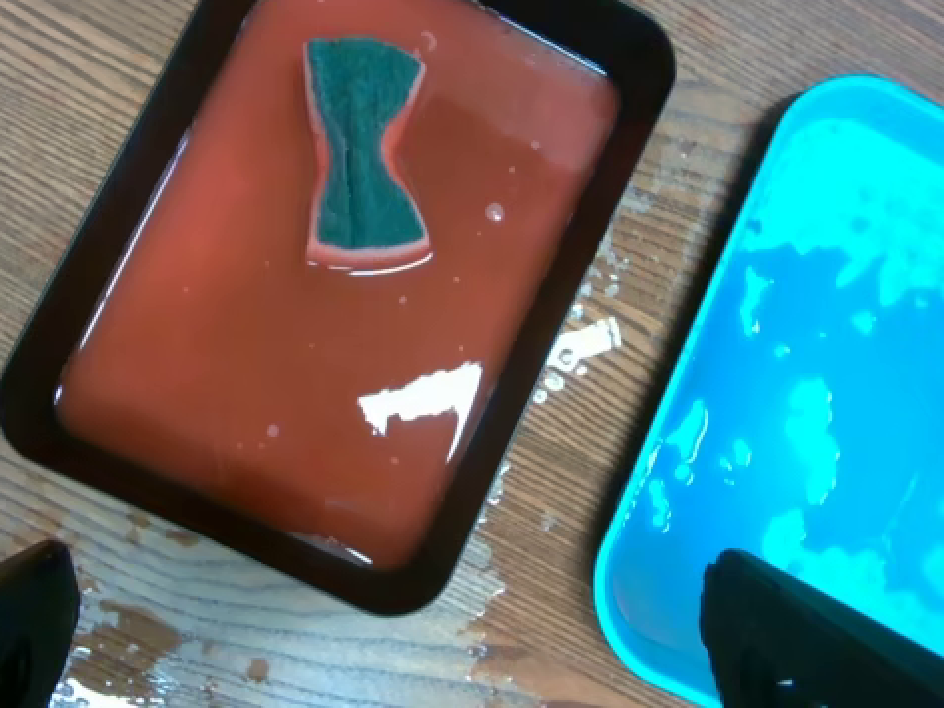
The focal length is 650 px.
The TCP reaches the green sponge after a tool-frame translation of 13 mm left, 27 mm up and 203 mm forward.
